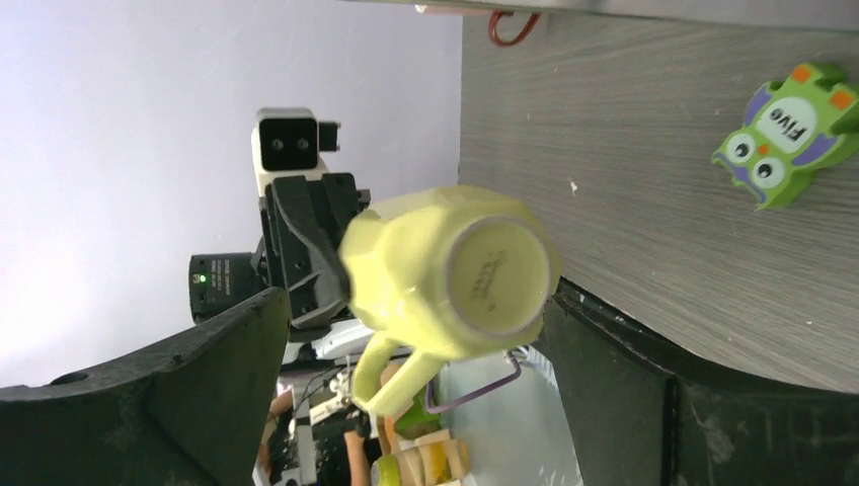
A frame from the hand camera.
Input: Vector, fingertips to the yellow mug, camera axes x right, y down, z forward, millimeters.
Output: 12, -16, 3
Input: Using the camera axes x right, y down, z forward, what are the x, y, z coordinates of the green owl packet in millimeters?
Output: 199, -59, 233
